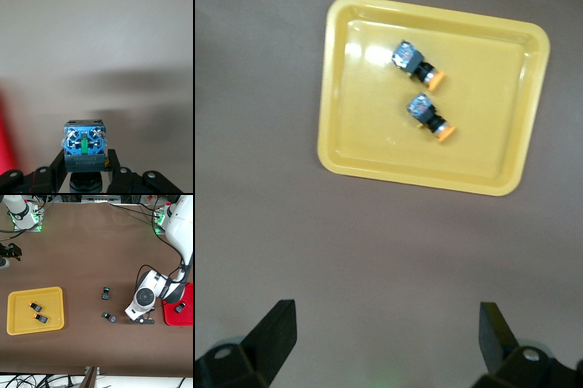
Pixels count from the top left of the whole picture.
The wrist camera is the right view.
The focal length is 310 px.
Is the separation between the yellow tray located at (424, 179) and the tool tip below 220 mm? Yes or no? no
